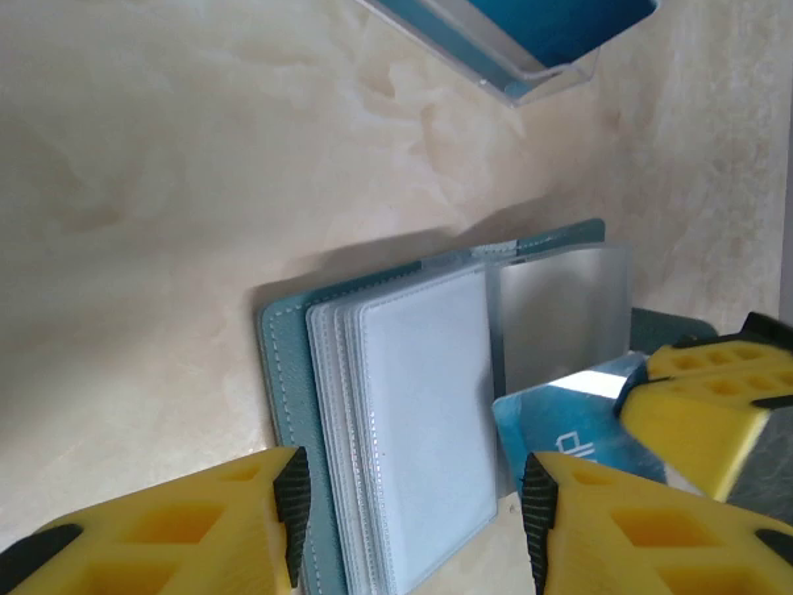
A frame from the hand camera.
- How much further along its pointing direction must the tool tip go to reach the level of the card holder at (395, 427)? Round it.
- 2 inches
